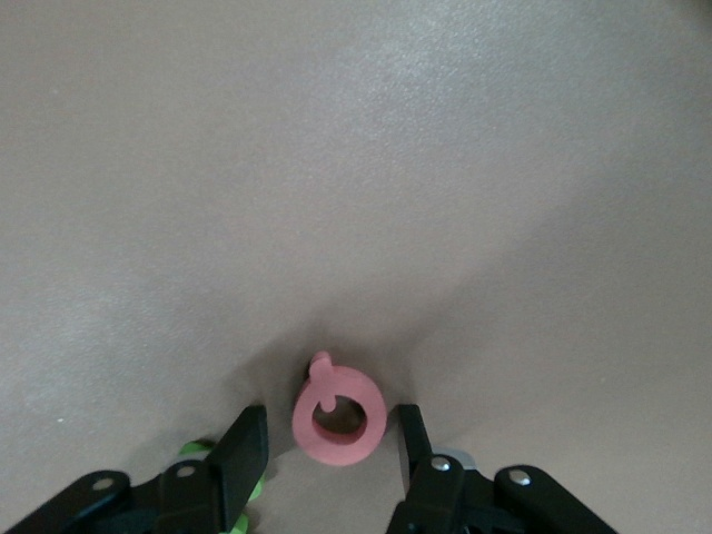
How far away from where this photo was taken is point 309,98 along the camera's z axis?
0.469 feet

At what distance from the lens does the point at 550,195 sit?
0.487 ft

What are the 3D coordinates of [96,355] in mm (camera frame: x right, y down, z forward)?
(-93, 31, 151)

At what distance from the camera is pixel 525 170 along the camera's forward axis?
0.483 feet

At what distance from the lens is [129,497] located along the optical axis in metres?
0.104

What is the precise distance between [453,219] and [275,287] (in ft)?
0.216

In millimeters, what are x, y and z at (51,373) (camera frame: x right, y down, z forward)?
(-109, 37, 151)

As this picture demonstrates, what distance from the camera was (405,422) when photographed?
0.143 metres

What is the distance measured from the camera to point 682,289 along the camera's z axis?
0.153 metres

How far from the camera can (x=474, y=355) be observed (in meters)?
0.154

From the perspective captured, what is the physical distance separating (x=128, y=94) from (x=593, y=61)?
15.6 centimetres

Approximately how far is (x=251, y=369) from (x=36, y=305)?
0.078m

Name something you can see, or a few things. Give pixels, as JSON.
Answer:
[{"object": "red Q-like ring letter", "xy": [338, 417]}]

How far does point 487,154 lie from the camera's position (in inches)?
5.76

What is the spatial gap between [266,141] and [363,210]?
0.131 ft
